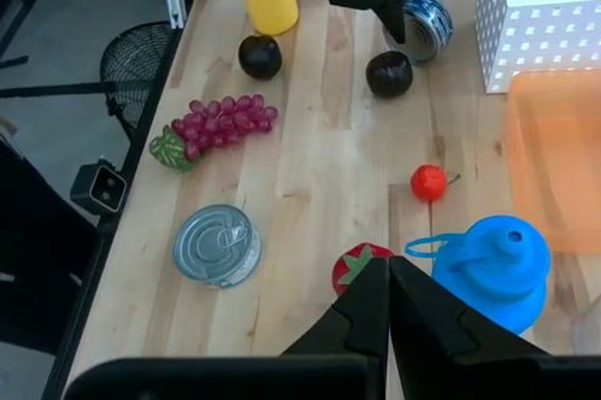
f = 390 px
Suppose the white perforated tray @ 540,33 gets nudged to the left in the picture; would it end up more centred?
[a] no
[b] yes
b

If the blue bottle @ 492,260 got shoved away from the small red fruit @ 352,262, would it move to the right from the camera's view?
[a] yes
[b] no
a

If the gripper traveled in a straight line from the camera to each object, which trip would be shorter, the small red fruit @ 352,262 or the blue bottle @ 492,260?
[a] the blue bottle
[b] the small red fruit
a

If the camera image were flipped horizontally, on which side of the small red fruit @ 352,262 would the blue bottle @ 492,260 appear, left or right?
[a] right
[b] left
b

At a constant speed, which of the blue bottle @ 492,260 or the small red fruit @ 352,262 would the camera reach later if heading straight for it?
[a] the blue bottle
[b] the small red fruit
b

